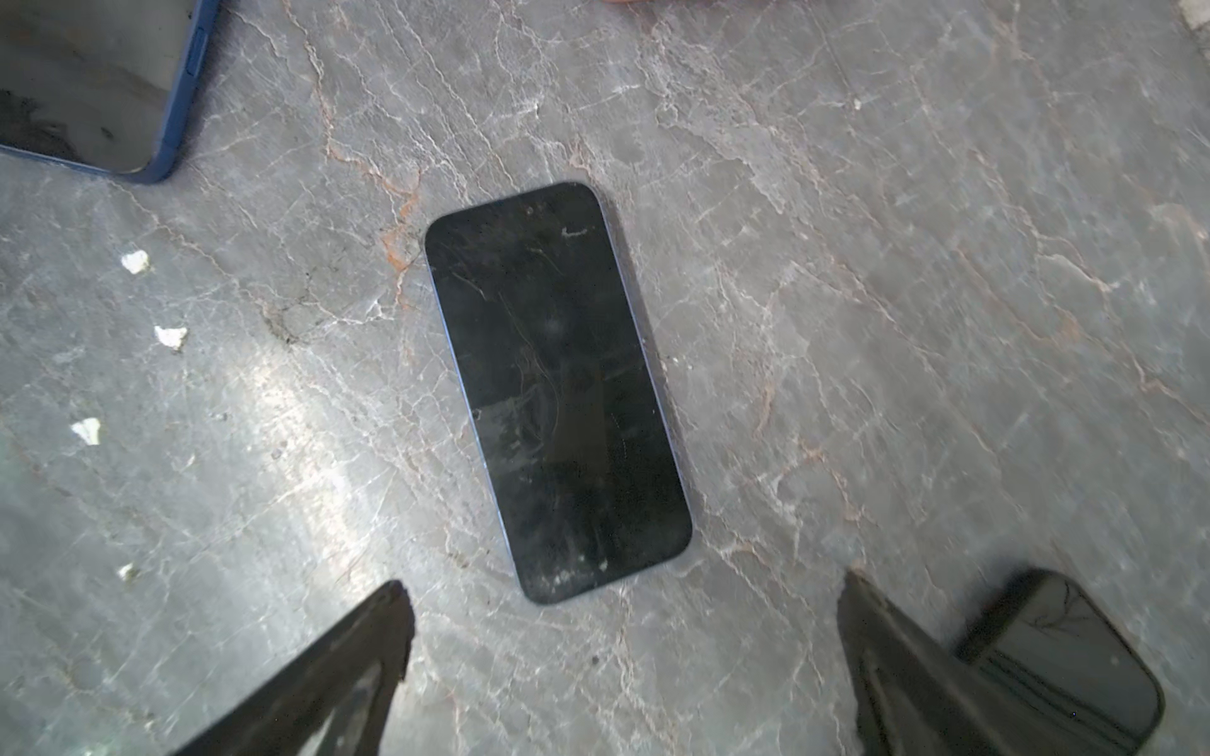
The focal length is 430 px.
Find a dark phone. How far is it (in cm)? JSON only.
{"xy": [523, 263], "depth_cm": 16.9}
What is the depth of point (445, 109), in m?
0.179
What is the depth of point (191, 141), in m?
0.166
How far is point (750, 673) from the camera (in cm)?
17.4
